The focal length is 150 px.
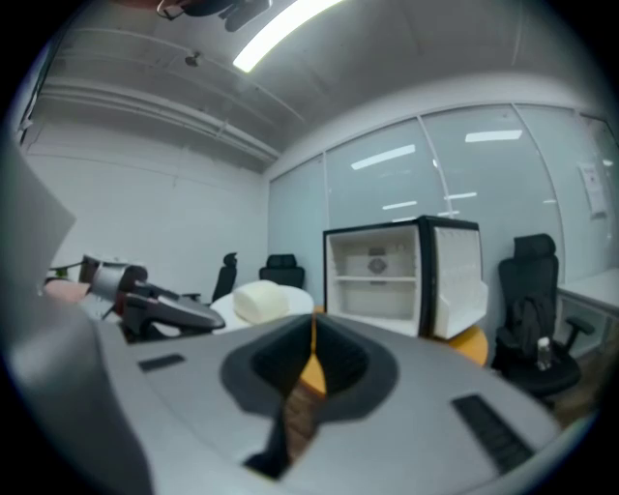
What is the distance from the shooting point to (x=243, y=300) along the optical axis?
0.549 feet

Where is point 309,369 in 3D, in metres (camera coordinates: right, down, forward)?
(-0.010, 0.380, 0.358)

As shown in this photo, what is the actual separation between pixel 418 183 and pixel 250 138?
212.8 centimetres

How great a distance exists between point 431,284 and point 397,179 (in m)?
1.011

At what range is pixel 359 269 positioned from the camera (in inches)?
29.11

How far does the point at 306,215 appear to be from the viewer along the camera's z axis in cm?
166.2

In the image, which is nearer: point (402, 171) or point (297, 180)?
point (402, 171)

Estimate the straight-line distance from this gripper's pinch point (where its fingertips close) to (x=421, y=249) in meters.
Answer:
0.484

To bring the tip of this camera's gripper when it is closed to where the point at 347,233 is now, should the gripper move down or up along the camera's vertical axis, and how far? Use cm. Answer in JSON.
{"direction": "up", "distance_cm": 9.6}

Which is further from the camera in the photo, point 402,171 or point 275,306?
point 402,171

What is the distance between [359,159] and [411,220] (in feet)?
3.710

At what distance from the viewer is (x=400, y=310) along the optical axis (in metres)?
0.595

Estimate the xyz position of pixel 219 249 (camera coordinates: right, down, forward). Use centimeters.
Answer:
(-124.4, 8.0, 174.8)

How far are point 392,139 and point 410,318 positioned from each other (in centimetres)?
144.1

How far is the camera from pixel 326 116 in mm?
1580

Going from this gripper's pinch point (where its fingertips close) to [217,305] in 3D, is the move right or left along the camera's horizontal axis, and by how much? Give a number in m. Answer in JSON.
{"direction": "left", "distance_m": 0.127}

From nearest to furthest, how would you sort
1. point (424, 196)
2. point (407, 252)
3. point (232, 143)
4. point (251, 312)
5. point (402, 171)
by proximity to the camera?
point (251, 312) → point (407, 252) → point (424, 196) → point (402, 171) → point (232, 143)

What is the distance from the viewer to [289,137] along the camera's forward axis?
6.594 ft

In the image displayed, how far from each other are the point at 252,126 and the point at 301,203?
1.939m

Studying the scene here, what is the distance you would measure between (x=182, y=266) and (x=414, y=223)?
217.3 centimetres

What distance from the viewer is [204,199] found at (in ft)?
5.534

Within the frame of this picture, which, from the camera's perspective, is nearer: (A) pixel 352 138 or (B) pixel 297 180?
(A) pixel 352 138

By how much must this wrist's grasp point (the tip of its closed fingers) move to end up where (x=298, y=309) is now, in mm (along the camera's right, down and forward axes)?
(-11, 34, 76)

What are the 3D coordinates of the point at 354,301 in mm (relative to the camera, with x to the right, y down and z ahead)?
(227, 308, 737)

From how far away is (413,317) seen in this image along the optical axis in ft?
1.697

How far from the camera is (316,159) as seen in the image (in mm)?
1637

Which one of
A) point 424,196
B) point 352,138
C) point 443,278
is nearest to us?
point 443,278
